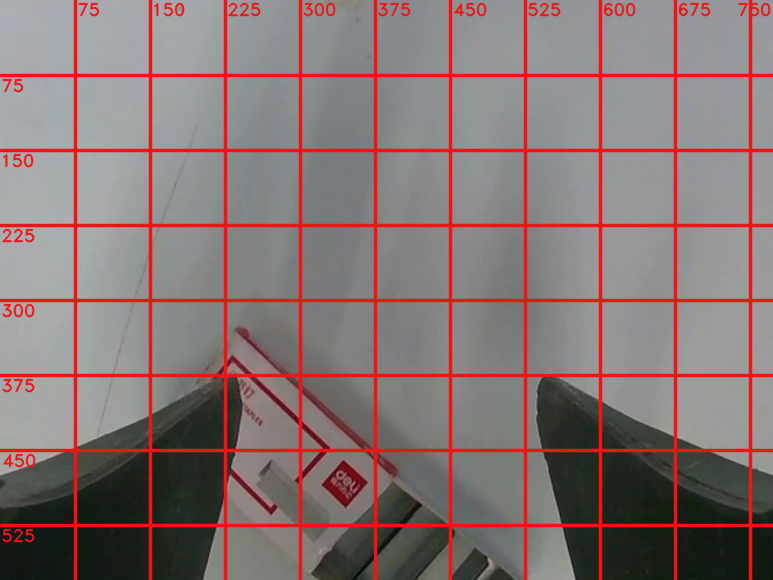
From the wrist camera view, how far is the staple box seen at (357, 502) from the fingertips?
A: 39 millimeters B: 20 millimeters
A: 39 millimeters
